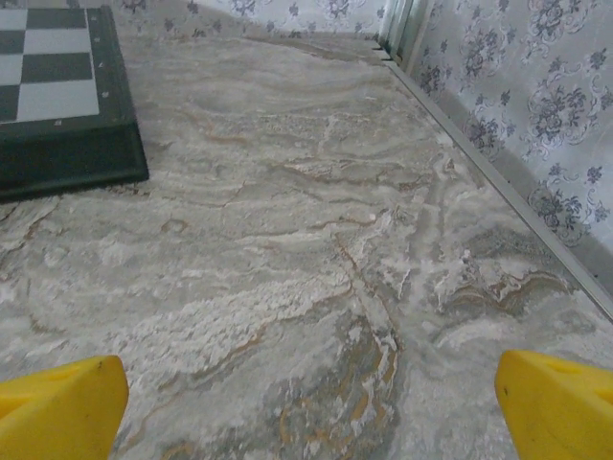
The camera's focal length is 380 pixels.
In this photo, of pixel (304,46) and pixel (273,135), the more distant one is pixel (304,46).
Seen from the camera, of pixel (584,433) and pixel (578,272) the further one is pixel (578,272).
Pixel (568,281) sits 23.0 centimeters from the camera.
The range from the camera to pixel (164,128) is 27.9 centimeters.
